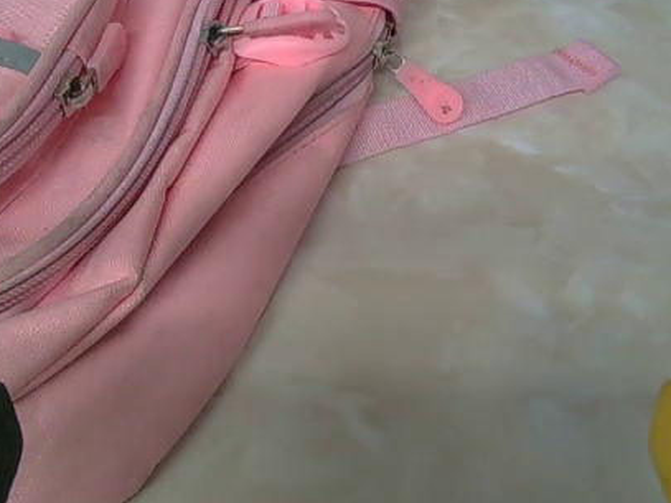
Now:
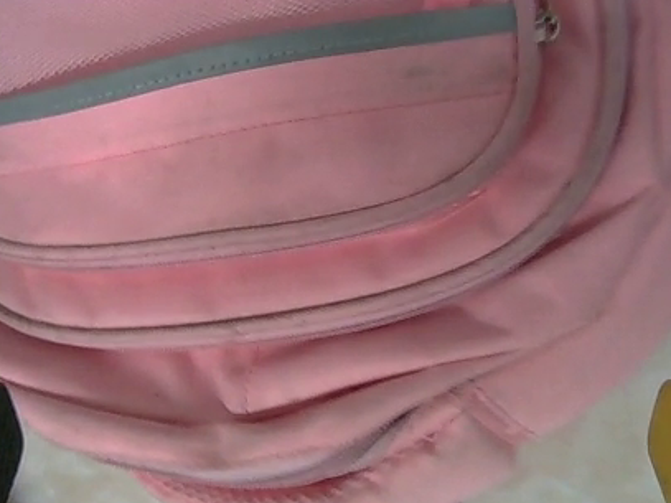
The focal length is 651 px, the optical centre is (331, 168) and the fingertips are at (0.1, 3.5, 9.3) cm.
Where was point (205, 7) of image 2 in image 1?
out of view
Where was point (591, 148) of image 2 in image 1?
[70, 216]
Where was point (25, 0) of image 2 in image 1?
out of view
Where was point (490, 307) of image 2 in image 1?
out of view
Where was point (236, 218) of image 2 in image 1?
out of view
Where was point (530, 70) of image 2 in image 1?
[29, 114]
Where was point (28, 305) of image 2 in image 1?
out of view
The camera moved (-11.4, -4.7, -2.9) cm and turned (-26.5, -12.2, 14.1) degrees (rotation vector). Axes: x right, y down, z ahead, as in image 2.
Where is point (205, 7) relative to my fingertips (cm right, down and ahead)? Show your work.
Match in image 1: out of view, so can't triangulate
Depth by eye ~ 22.7 cm
Right of the camera = (x - centre x) * depth / focal length = (205 - 331) * 22.7 / 651 = -4.4 cm
Down from the camera = (y - centre y) * depth / focal length = (7 - 168) * 22.7 / 651 = -5.6 cm
From the fingertips = (right, down, depth) - fingertips = (-4.4, -5.6, 22.7) - (0.1, 3.5, 9.3) = (-4.5, -9.1, 13.4) cm
Between the fingers? no
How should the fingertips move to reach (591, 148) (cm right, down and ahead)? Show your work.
Match in image 1: (70, 216)
Lens distortion: small
Corrected for the turn = (70, 216) rotated by (26.5, 12.2, -14.1) degrees = (193, -42)
Shift in x = 193 - 591 = -398 px
Pixels from centre = 193 - 331 = -138 px
Depth = (focal length * move right - pixels from centre * move ahead) / shift = (651 * (-11.4) - (-138) * (-2.9)) / (-398) = (-7421.4 - 400.2) / (-398) = -7821.6 / (-398) = 19.7 cm
Right of the camera = (x - centre x) * depth / focal length = (591 - 331) * 19.7 / 651 = 7.9 cm
Down from the camera = (y - centre y) * depth / focal length = (148 - 168) * 19.7 / 651 = -0.6 cm
From the fingertips = (right, down, depth) - fingertips = (7.9, -0.6, 19.7) - (0.1, 3.5, 9.3) = (7.8, -4.1, 10.4) cm
Between the fingers? no
